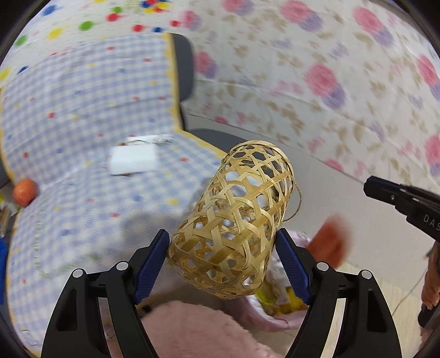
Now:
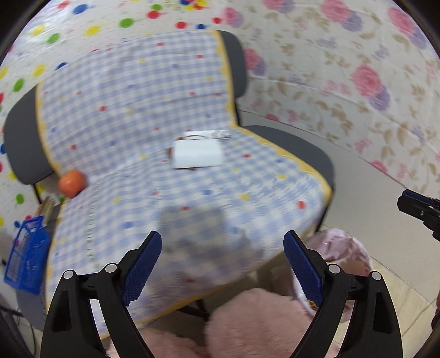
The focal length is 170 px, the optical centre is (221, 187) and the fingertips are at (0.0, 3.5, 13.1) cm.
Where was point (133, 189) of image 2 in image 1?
[74, 197]
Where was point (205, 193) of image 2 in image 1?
[135, 199]
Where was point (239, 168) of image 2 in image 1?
[174, 173]
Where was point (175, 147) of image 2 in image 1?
[113, 153]
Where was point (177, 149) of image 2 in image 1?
[114, 155]
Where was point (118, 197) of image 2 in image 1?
[60, 205]
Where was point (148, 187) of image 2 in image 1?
[86, 195]
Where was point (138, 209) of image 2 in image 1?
[75, 216]
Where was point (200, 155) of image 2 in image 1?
[135, 161]
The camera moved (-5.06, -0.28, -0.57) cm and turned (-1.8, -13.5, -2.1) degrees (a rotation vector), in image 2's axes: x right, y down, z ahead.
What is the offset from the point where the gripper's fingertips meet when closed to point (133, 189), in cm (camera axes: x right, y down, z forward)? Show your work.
Match in image 1: (74, 197)
Lens distortion: too large to triangulate
Depth by eye ≈ 30.2 cm
Right of the camera ≈ -17.3 cm
Down from the camera ≈ 0.5 cm
Offset = (right, down, depth) − fingertips = (-17.3, 0.5, 30.2) − (0.0, 3.5, 13.1) = (-17.3, -3.0, 17.1) cm
Between the fingers? no
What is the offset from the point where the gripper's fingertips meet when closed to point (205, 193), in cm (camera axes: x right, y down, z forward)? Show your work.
Match in image 1: (135, 199)
Lens distortion: too large to triangulate
Depth by eye ≈ 28.4 cm
Right of the camera = (x − centre x) × depth / focal length = (205 − 221) × 28.4 / 170 = -2.7 cm
Down from the camera = (y − centre y) × depth / focal length = (193 − 187) × 28.4 / 170 = 1.0 cm
Offset = (right, down, depth) − fingertips = (-2.7, 1.0, 28.4) − (0.0, 3.5, 13.1) = (-2.7, -2.5, 15.3) cm
Between the fingers? no
